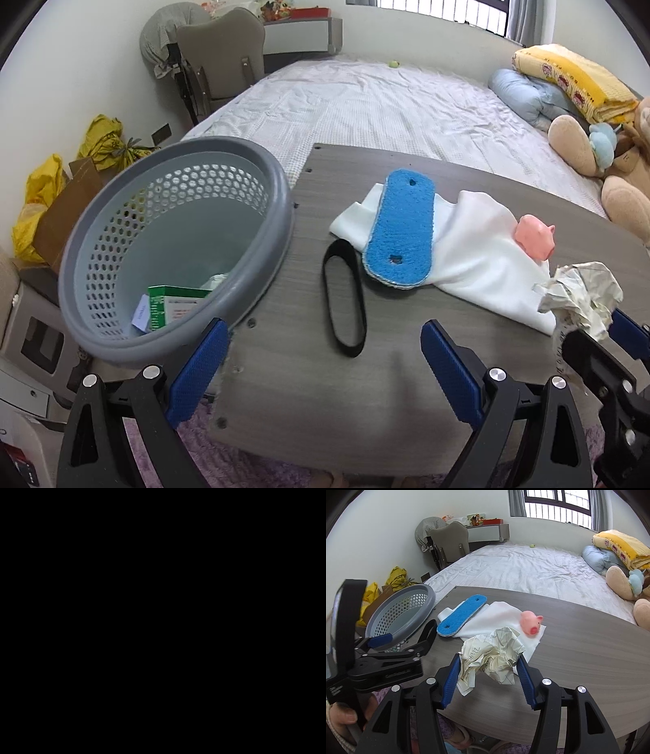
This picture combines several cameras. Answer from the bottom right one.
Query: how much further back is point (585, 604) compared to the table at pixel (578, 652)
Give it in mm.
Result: About 228 mm.
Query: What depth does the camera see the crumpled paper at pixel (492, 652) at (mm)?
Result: About 116 mm.
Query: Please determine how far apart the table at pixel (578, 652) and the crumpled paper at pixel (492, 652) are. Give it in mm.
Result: About 169 mm.
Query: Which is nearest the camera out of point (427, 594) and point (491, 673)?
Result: Point (491, 673).
